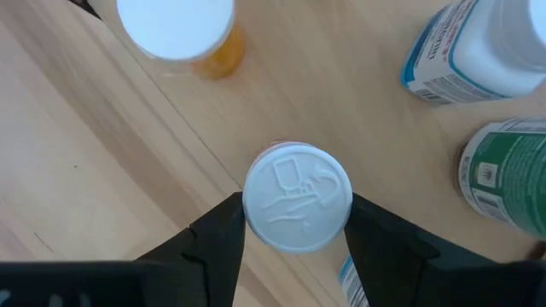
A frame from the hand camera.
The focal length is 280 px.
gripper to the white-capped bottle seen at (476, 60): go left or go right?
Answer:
right
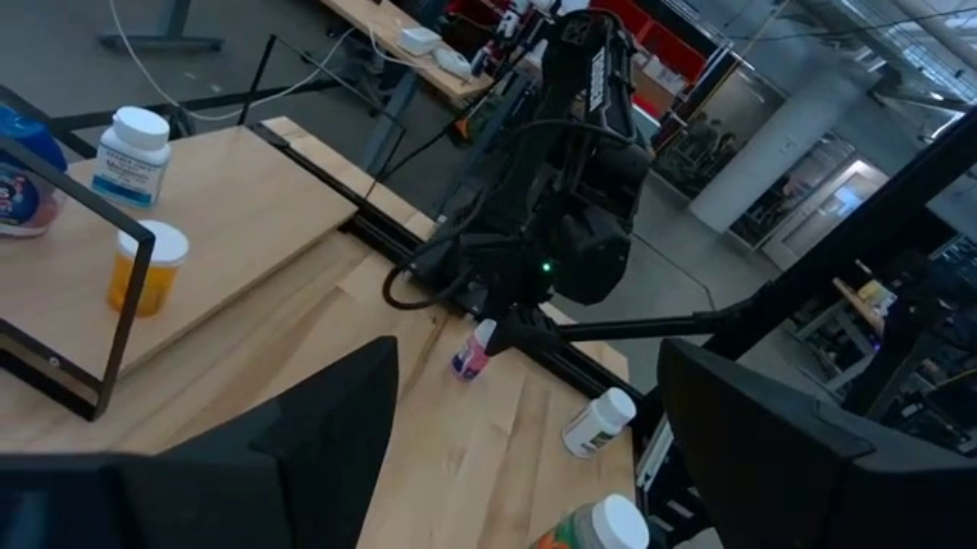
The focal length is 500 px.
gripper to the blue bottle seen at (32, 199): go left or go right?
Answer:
left
